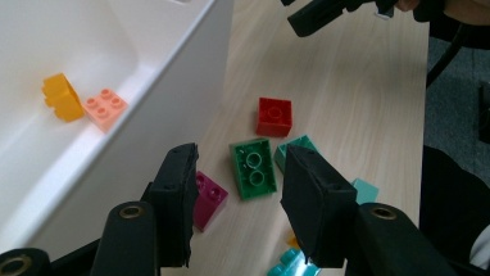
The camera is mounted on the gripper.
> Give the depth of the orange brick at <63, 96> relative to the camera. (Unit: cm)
25.0
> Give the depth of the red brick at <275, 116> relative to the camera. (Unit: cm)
27.7
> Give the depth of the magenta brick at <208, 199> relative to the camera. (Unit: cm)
21.6
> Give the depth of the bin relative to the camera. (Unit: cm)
13.9
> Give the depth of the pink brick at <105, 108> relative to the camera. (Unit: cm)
25.7
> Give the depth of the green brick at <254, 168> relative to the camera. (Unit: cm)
24.6
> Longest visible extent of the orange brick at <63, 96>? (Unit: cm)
4.5
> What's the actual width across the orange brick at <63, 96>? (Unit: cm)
2.6
